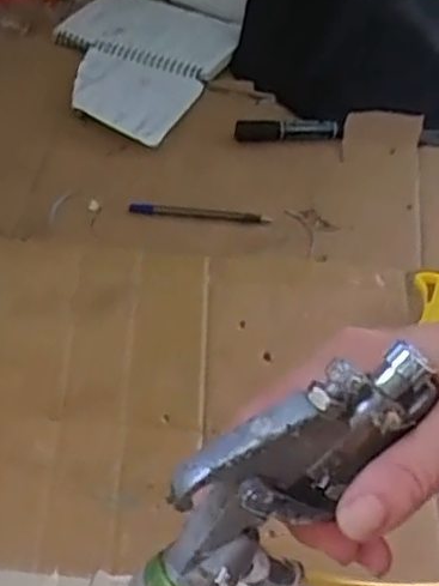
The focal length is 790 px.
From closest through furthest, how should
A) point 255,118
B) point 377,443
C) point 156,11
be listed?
1. point 377,443
2. point 255,118
3. point 156,11

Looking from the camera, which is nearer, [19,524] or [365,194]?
[19,524]

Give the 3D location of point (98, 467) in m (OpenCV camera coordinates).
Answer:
(-0.090, 0.130, 0.578)

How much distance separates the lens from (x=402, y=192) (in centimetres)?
82.1

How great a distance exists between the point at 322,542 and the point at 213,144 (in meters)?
0.598

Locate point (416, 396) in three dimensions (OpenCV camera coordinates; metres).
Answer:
(0.068, 0.036, 0.277)

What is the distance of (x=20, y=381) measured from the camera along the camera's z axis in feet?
2.073

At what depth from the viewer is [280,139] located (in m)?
0.855

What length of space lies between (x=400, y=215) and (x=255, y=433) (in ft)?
1.923

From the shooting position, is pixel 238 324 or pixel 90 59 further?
pixel 90 59

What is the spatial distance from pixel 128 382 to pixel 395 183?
0.365 m

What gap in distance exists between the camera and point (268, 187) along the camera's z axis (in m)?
0.827

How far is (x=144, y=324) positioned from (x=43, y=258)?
11.8cm

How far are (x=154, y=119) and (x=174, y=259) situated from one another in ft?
0.573

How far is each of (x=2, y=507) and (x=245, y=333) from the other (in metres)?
0.246

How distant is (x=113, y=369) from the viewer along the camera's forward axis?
0.650m

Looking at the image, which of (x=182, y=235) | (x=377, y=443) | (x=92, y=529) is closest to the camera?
(x=377, y=443)

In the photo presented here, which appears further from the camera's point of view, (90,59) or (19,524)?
(90,59)

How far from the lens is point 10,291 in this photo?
0.679 m

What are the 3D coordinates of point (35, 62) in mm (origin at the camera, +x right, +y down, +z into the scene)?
(-205, -253, 888)

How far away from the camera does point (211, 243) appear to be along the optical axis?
752 millimetres

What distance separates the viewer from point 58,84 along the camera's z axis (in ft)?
2.805

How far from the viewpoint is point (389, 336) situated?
0.293 meters
